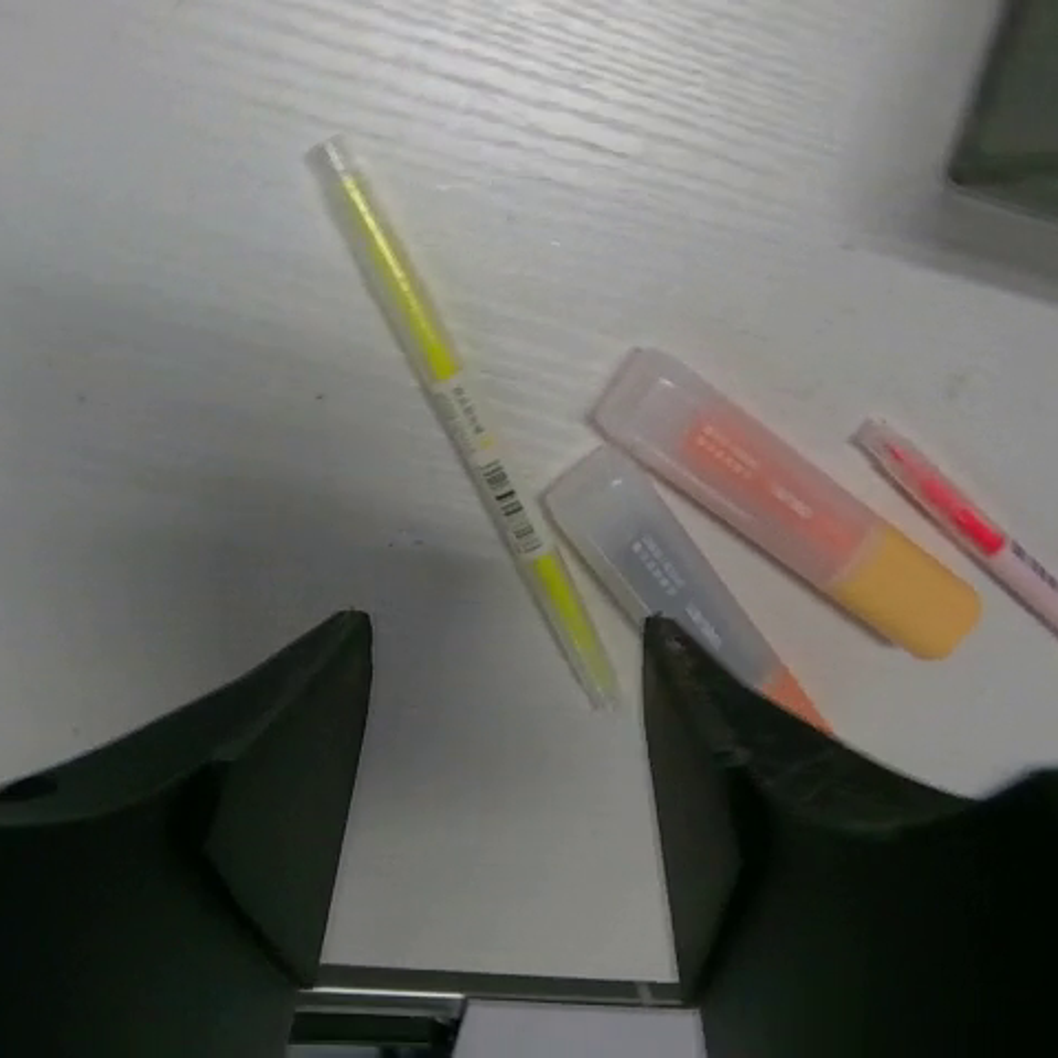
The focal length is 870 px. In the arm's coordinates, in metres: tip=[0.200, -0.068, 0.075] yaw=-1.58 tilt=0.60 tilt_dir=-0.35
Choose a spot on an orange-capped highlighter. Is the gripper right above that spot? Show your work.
Orange-capped highlighter: pixel (662, 413)
Where the gripper would land: (454, 520)
Offset right in the picture ≈ 0.048 m
Offset up in the picture ≈ 0.026 m
Picture right, in the arm's axes = (cos(yaw), sin(yaw)) = (cos(-1.58), sin(-1.58)) = (-0.009, -1.000)
Picture up, in the arm's axes = (-sin(yaw), cos(yaw)) = (1.000, -0.009)
Move = offset right × picture right + offset up × picture up = 0.048 × (-0.009, -1.000) + 0.026 × (1.000, -0.009) = (0.026, -0.048) m
New position = tip + move = (0.200, -0.068) + (0.026, -0.048) = (0.226, -0.116) m
Distance to move = √(0.026² + (-0.048)²) = 0.055 m
Lined up (within 0.02 m)? 0.055 ≥ 0.02, so no
